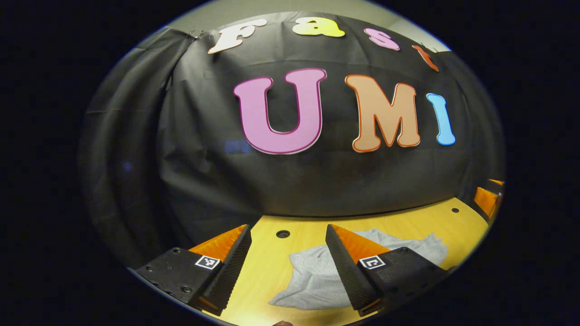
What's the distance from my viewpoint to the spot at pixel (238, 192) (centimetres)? 52.0
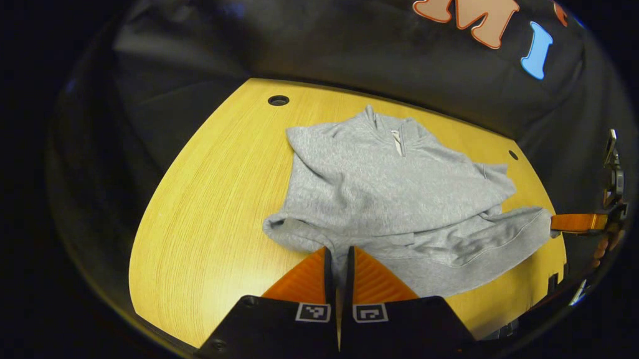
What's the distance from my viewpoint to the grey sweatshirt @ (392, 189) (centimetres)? 28.4
